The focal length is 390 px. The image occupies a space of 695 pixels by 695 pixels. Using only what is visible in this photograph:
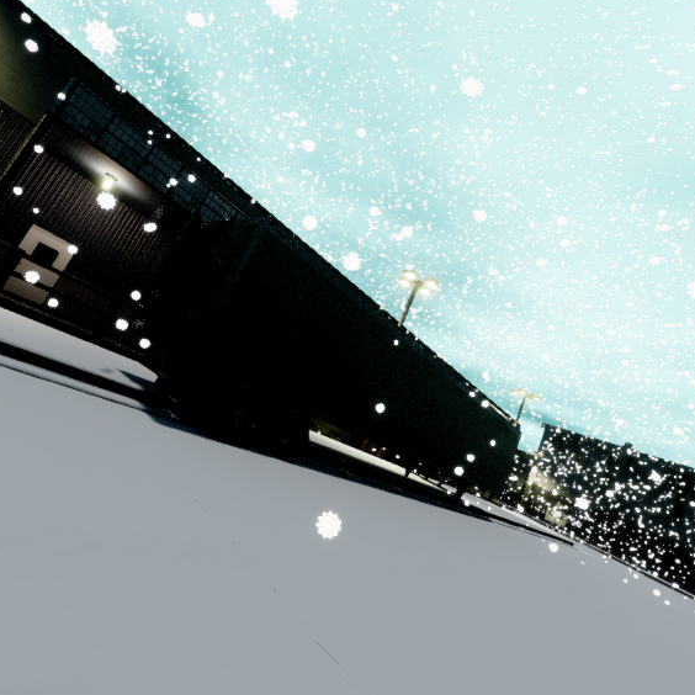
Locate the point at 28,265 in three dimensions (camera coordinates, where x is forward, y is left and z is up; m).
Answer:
(13.37, 11.37, 2.94)

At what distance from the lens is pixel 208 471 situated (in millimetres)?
4802

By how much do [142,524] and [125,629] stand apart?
1073 mm

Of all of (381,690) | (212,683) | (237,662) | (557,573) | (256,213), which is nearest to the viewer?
(212,683)

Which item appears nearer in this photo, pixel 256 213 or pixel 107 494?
pixel 107 494

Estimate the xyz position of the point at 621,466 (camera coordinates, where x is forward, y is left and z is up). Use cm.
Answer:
(6404, -4206, -1810)

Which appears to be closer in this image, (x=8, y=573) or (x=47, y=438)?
(x=8, y=573)

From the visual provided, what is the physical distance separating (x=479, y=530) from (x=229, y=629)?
38.4 feet

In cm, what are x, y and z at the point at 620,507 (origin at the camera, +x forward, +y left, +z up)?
(6384, -4154, -2418)

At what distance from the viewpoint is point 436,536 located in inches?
306

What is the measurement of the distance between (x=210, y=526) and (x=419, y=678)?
181cm

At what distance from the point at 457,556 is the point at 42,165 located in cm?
1707

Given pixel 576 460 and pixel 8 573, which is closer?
pixel 8 573

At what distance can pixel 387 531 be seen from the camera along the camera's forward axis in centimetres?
618

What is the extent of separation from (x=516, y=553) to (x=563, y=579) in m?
1.09

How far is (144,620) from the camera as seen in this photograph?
74.6 inches

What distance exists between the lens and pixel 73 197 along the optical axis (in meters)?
13.8

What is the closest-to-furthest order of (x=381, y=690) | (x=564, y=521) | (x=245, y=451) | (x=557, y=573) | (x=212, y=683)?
(x=212, y=683) → (x=381, y=690) → (x=245, y=451) → (x=557, y=573) → (x=564, y=521)

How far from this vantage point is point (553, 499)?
228ft

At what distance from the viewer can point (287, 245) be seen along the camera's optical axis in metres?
7.15

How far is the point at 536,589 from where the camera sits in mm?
7211

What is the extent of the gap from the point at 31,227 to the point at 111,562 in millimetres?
15766

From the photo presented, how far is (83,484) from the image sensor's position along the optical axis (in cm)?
289
